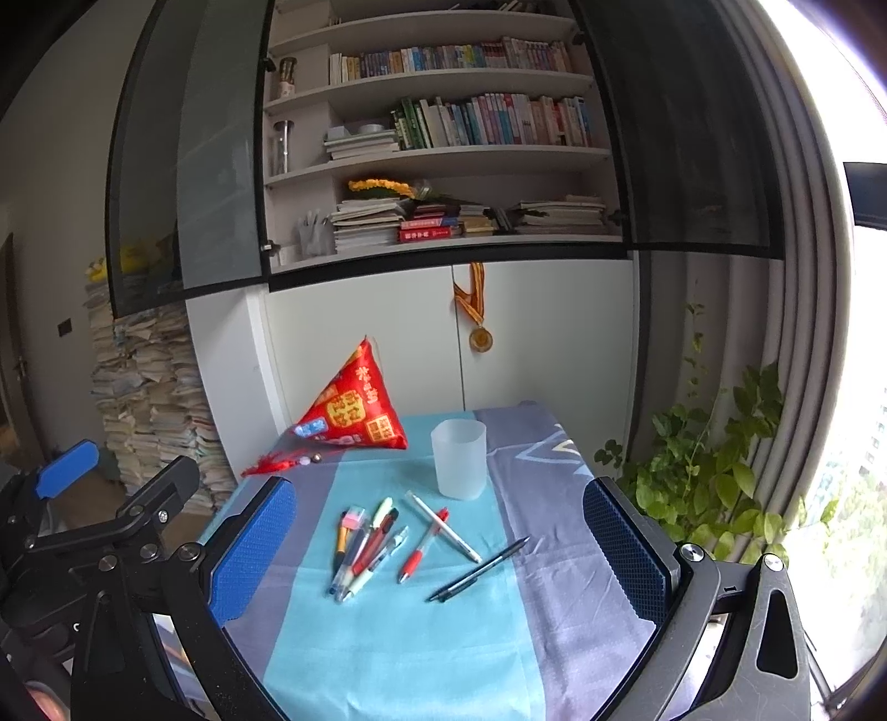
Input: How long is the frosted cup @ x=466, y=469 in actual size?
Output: Roughly 11.5 cm at its longest.
